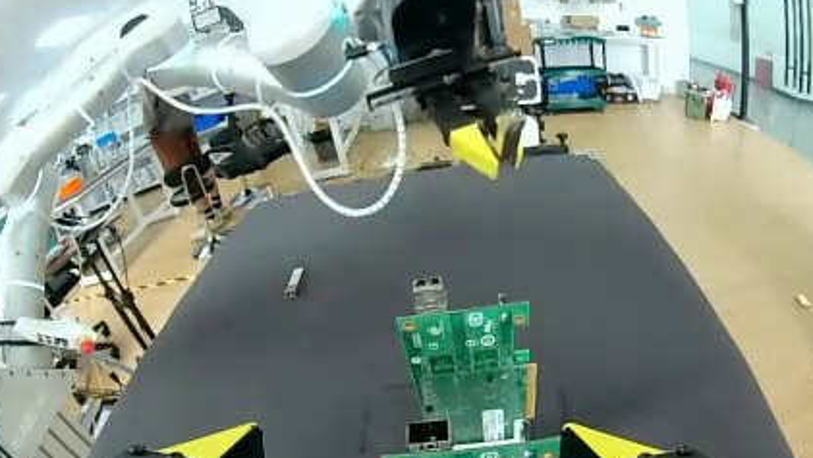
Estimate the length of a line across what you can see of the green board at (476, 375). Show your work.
True size ≈ 6.2 cm
Opposite edges: (414, 383), (525, 369)
Size in the image = √((525 − 414)² + (383 − 369)²) = 112 px
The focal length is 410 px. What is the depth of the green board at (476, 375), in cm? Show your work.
Depth = focal length × true size ÷ size in the image = 410 × 6.2 ÷ 112 = 22.7 cm
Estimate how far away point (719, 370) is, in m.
0.286
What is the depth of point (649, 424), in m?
0.268
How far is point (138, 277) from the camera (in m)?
2.454
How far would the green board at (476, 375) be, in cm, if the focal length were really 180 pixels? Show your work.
Depth = focal length × true size ÷ size in the image = 180 × 6.2 ÷ 112 = 10.0 cm
